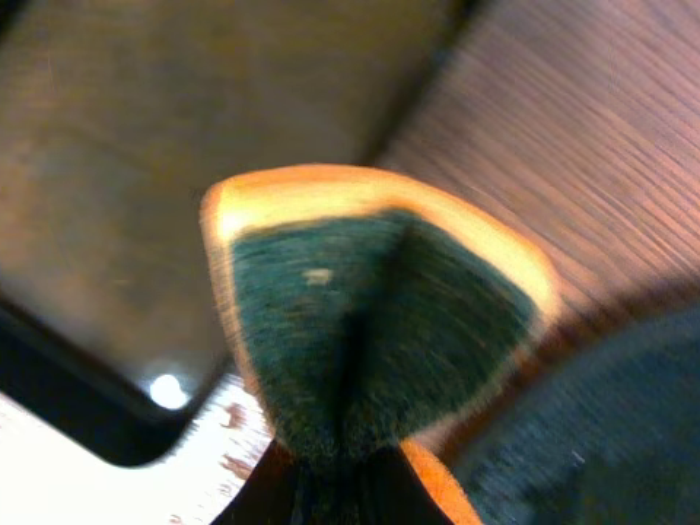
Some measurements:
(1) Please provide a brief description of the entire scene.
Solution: A dark green piece of fabric with an orange border is bunched together at the centre, above the dark gripper at the bottom edge. A dark, tray-like object with a rounded corner and a brownish interior occupies the upper left, and a dark bluish-green item with a curved edge is at the lower right. A brown wood-grain surface is visible at the upper right, and much of the image is blurred.
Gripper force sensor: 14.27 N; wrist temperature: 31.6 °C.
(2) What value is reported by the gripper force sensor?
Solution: The gripper force sensor reports 14.27 N.
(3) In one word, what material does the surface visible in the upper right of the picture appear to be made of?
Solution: Wood
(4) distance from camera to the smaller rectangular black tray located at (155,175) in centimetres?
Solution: 22.1
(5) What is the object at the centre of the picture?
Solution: It is a bunched piece of dark green fabric with an orange border.
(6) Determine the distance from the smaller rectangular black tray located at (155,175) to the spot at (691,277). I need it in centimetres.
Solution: 27.1
